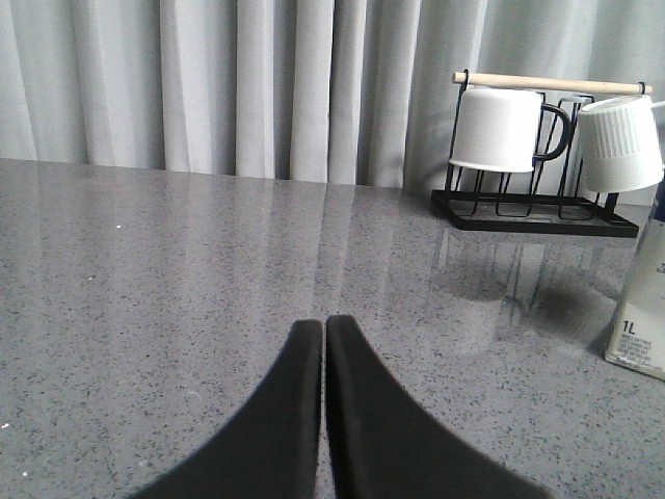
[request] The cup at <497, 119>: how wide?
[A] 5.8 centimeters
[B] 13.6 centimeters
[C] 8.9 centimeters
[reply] [C] 8.9 centimeters
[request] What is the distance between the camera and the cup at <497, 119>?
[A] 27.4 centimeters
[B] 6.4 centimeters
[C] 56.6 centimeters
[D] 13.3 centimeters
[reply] [C] 56.6 centimeters
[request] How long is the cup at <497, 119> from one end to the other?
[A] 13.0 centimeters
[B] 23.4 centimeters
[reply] [A] 13.0 centimeters
